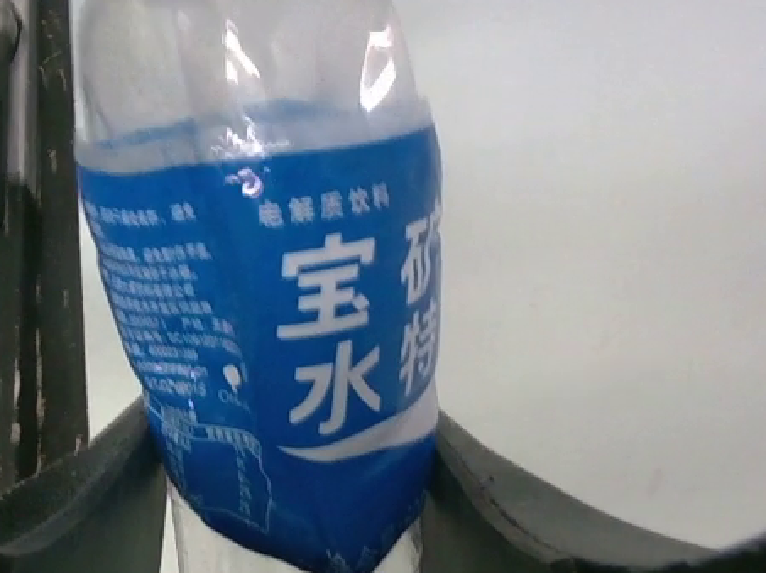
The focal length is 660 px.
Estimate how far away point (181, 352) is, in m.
0.099
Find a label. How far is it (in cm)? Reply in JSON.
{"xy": [273, 281], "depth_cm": 8.5}
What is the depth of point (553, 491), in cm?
9.1
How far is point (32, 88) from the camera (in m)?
0.469
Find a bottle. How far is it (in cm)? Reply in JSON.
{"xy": [257, 151], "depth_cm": 8.1}
